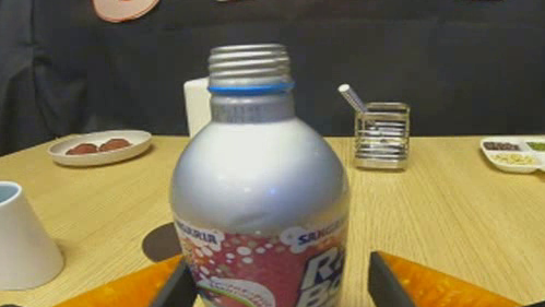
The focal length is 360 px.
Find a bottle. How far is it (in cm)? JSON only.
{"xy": [260, 212], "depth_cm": 11.5}
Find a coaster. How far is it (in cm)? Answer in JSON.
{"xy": [162, 243], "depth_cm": 32.2}
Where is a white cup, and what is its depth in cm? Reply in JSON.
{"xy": [0, 236], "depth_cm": 20.2}
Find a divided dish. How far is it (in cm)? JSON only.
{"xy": [534, 154], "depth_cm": 45.4}
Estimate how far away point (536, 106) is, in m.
0.67
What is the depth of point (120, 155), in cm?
58.9
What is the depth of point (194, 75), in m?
0.85
